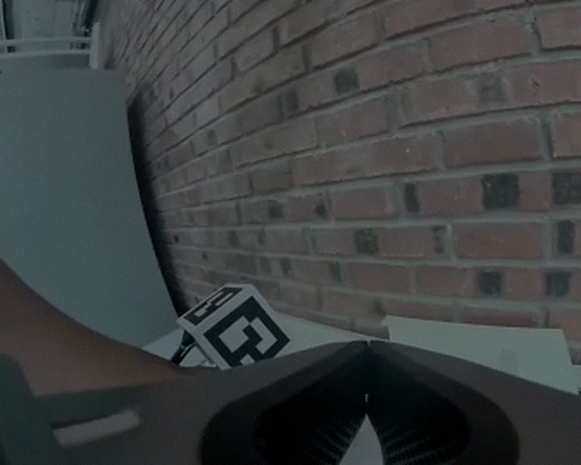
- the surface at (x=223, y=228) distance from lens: 64.6 cm
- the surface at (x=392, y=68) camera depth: 26.6 cm
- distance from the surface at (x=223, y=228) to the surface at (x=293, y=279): 23.5 cm
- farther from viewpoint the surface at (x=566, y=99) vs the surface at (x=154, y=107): The surface at (x=154, y=107)
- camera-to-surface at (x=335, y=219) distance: 39.8 cm
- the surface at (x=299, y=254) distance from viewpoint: 48.0 cm
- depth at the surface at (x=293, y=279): 51.6 cm
